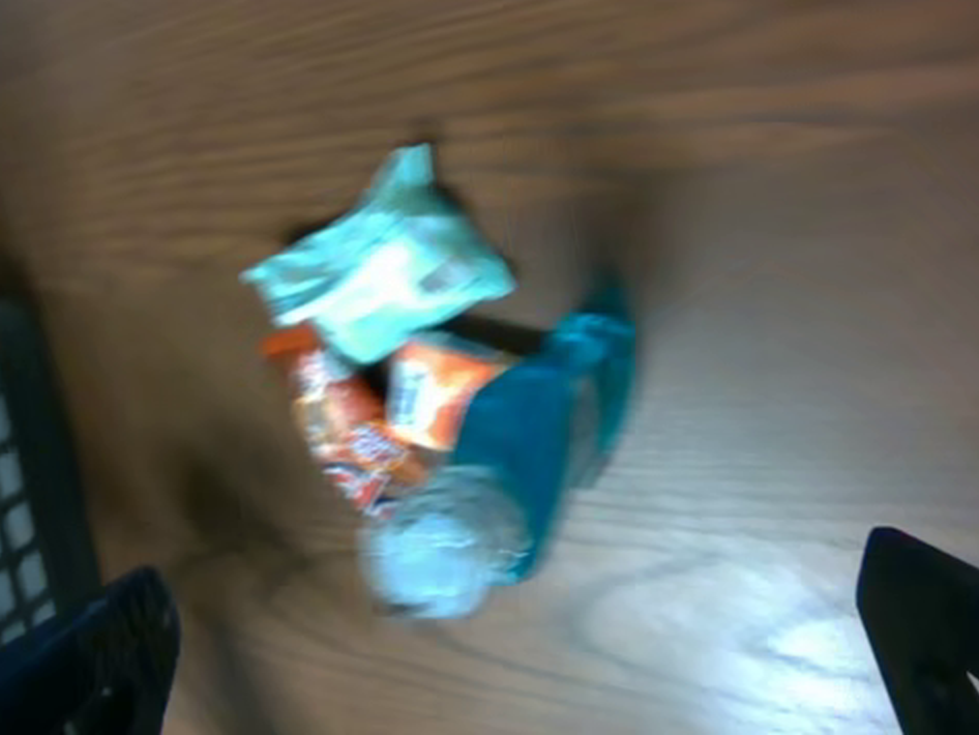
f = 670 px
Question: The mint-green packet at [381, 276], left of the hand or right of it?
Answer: left

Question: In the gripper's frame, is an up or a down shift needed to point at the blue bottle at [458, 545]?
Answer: down

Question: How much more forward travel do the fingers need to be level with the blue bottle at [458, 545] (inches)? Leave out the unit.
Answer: 2.3

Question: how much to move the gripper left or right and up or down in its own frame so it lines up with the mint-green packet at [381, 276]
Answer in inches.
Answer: left 2.1, then down 0.9

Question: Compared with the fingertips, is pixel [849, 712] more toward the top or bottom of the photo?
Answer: Bottom

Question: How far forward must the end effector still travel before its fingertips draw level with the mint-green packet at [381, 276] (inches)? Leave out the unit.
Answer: 8.9

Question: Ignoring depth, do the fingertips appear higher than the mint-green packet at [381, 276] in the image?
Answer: No

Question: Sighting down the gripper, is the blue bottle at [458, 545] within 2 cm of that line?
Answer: No

